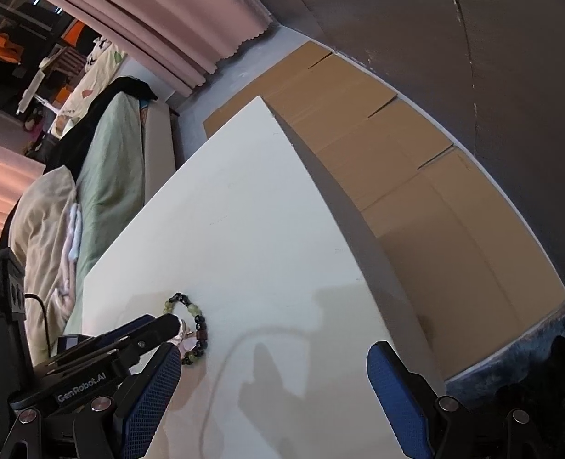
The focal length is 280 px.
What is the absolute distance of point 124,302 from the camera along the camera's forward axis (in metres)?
0.310

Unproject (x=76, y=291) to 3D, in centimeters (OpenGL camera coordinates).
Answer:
(-41.6, -10.9, -45.4)

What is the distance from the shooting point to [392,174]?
0.664 m

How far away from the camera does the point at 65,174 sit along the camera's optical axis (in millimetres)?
691

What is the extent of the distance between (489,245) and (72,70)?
274.7 centimetres

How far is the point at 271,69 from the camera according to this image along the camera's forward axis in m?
1.200

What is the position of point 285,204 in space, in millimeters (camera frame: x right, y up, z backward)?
(3, 19, -215)

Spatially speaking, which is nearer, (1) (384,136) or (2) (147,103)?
(1) (384,136)

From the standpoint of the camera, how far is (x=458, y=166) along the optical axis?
57.5 centimetres

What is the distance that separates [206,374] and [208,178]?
0.642ft

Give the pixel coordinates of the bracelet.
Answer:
[190, 318]

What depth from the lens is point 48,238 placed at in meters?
0.559

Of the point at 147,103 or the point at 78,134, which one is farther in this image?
the point at 147,103

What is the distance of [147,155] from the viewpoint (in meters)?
0.935

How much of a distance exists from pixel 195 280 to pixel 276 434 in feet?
0.493

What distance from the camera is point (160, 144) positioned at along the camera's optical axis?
3.555 ft

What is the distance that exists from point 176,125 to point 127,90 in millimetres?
408

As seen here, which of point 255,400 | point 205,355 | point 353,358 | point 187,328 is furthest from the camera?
point 187,328
